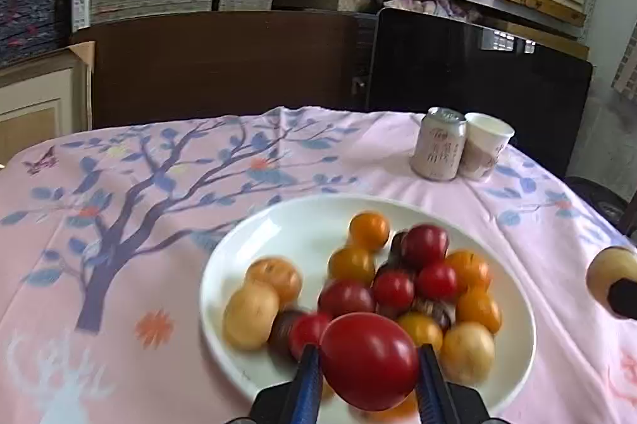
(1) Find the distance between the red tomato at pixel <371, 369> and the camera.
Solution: 109 mm
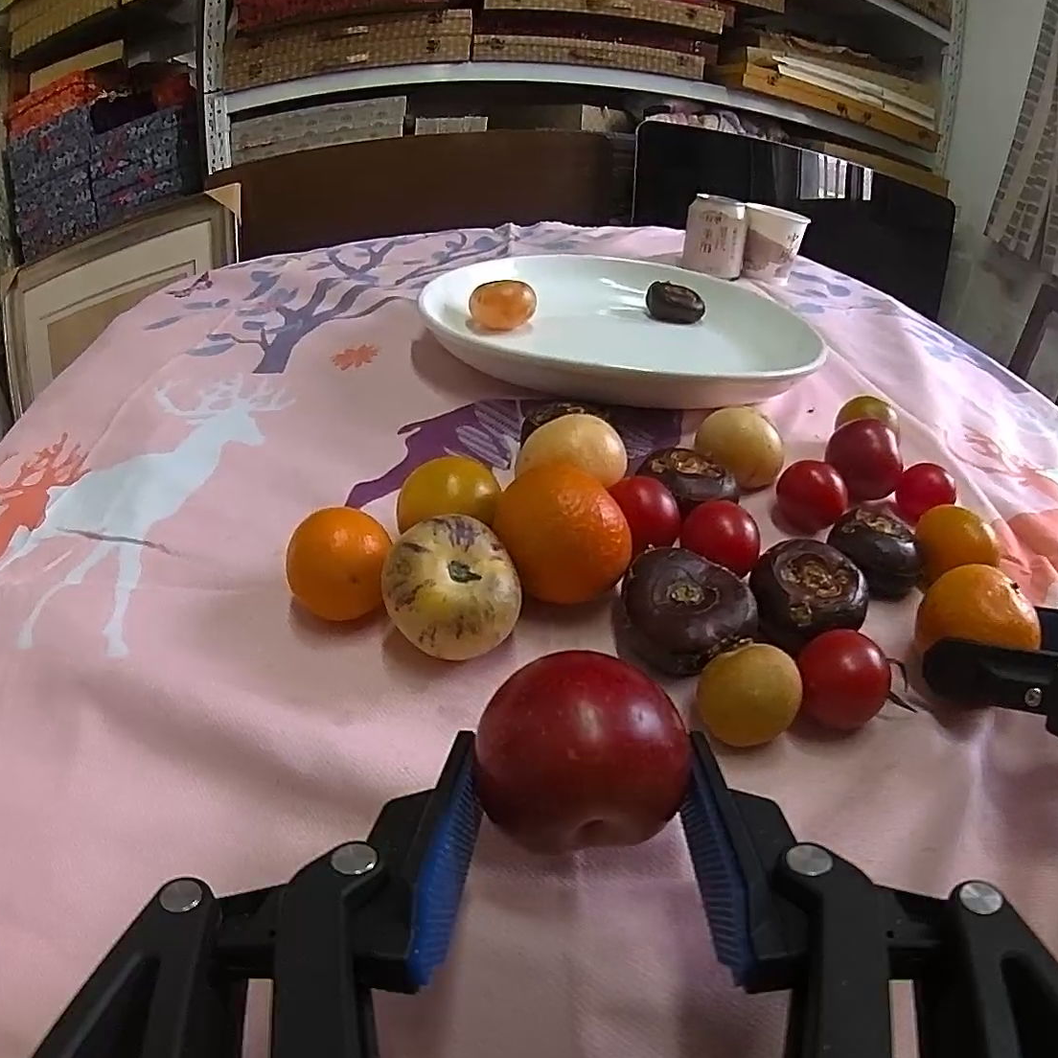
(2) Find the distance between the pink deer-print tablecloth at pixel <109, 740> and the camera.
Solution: 133 mm
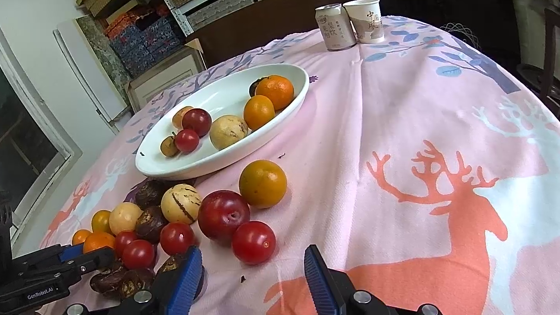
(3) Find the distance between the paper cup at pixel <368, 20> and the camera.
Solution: 319 mm
